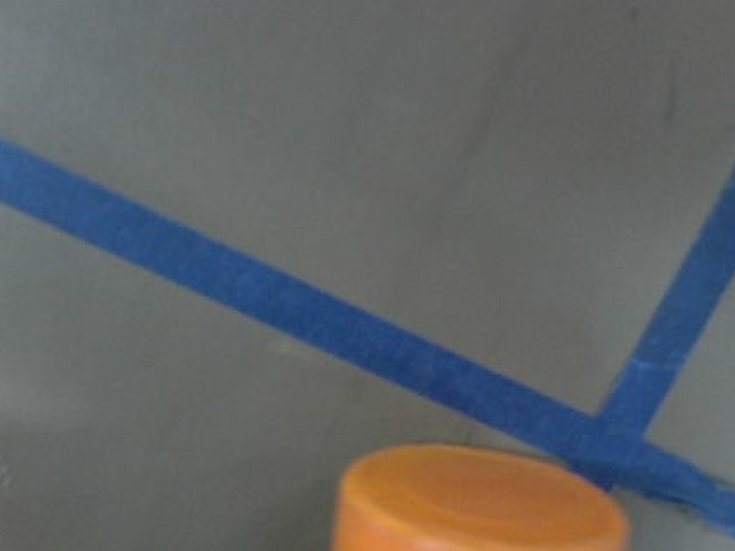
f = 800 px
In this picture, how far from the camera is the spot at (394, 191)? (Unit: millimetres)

145

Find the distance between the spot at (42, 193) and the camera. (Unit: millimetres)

141

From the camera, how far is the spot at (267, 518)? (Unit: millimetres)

151

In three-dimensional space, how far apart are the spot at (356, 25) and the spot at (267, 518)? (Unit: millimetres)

91

